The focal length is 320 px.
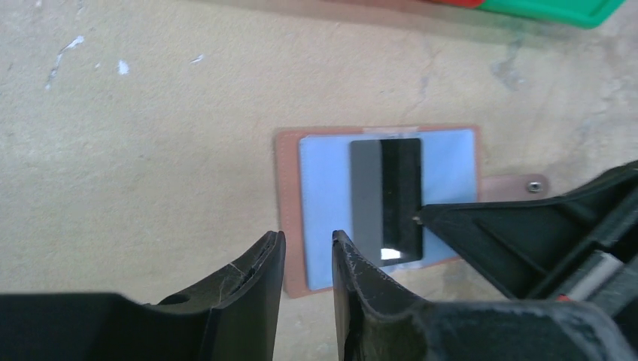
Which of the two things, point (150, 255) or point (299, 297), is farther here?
point (299, 297)

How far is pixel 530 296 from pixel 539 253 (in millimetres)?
25

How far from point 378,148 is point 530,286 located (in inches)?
4.75

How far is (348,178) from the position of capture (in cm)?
21.2

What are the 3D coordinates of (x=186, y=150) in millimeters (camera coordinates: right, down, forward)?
(-76, -18, 177)

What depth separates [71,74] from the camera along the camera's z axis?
156 millimetres

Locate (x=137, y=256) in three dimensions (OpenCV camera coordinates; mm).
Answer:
(-100, 39, 172)

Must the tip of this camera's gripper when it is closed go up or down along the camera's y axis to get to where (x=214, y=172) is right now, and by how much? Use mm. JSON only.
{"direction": "up", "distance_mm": 31}

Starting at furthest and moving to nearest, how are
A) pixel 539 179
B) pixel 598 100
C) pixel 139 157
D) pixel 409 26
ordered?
pixel 598 100 > pixel 539 179 > pixel 409 26 > pixel 139 157

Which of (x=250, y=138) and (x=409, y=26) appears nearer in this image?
(x=250, y=138)

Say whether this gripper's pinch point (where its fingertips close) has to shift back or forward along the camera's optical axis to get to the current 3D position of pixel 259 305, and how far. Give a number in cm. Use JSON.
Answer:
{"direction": "back", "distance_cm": 6.2}

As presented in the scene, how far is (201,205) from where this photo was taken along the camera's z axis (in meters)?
0.182

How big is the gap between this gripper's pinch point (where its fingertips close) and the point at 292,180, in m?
0.059

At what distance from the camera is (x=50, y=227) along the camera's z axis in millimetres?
157

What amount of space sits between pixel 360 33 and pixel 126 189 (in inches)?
6.63

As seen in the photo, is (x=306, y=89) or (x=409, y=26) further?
(x=409, y=26)

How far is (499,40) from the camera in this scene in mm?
255

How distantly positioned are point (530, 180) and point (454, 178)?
87 mm

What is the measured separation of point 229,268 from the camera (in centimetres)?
9.6

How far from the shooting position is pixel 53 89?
15.3 centimetres

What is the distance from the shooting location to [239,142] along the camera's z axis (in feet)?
0.614

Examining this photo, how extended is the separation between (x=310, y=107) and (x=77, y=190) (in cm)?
13.2

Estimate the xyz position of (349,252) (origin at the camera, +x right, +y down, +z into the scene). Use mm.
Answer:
(9, 24, 111)

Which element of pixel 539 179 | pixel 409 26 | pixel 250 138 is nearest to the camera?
pixel 250 138

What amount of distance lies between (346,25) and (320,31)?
1.9cm

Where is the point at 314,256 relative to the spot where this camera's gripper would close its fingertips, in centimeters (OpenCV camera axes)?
(0.2, 2.2, 5.9)

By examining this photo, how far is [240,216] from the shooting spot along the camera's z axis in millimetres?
190
